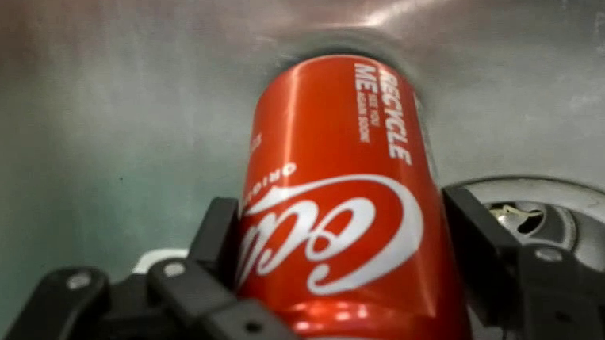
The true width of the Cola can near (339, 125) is 2.0 inches.
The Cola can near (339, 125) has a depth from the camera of 6.0 inches.
